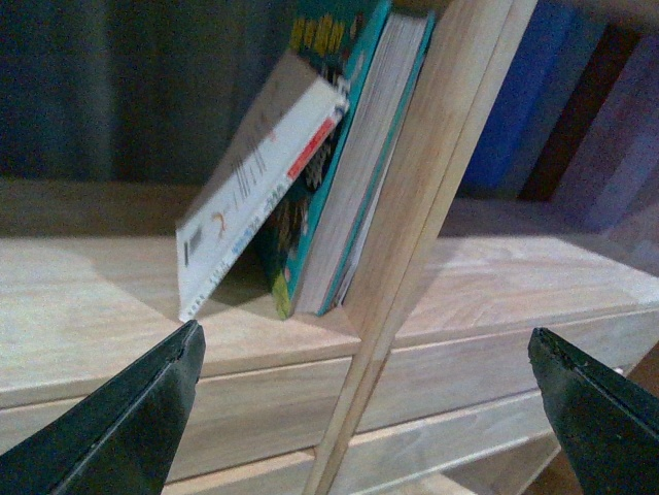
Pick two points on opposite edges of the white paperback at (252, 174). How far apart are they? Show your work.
Real size ≈ 20.3 cm
Endpoints: (179, 286), (318, 76)
Size in the image = √((318 − 179)² + (286 − 76)²) = 252 px
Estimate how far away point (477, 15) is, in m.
0.23
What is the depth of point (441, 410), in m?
0.49
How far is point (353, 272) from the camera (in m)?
0.36
